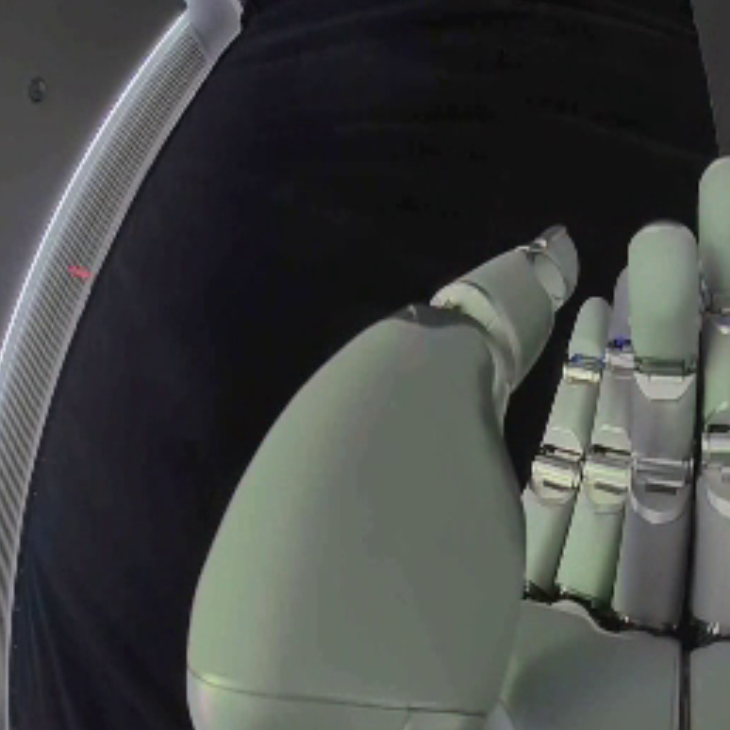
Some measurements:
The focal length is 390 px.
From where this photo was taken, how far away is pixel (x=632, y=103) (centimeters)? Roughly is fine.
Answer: Roughly 61 centimeters from the viewpoint.
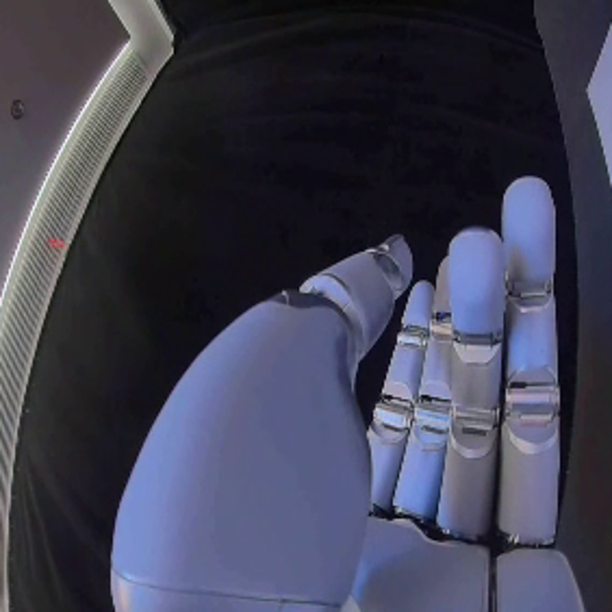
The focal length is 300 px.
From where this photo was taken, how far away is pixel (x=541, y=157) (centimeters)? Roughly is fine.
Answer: Roughly 55 centimeters from the viewpoint.
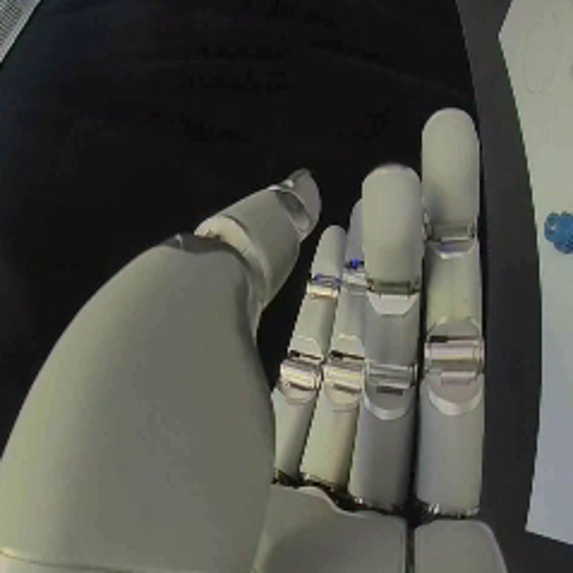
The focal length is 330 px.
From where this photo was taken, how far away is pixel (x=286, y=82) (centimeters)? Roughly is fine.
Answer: Roughly 72 centimeters from the viewpoint.
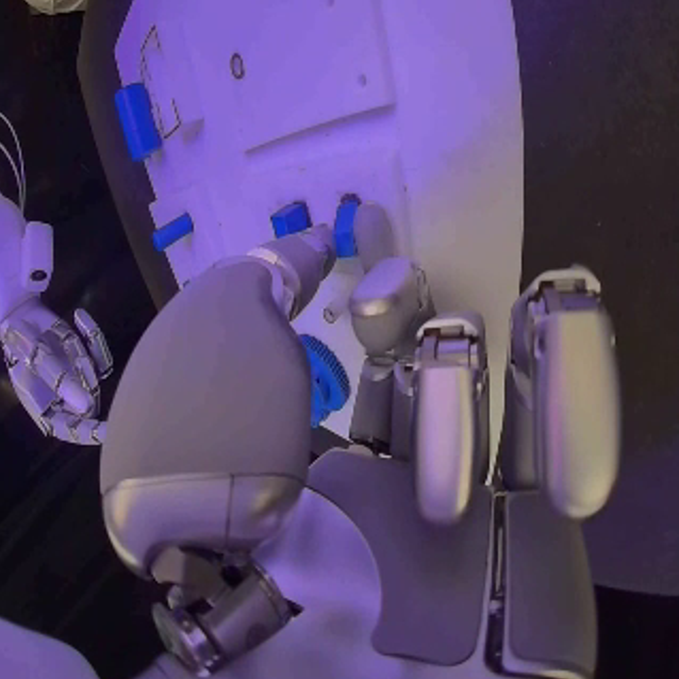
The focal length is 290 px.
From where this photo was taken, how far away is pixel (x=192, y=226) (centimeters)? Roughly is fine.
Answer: Roughly 24 centimeters from the viewpoint.
